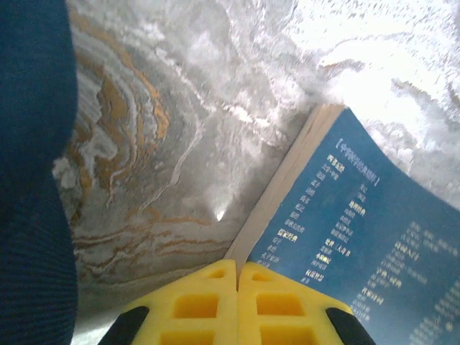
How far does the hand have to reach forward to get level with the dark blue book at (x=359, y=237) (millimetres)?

About 20 millimetres

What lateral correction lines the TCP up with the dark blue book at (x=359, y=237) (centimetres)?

5.0 centimetres right

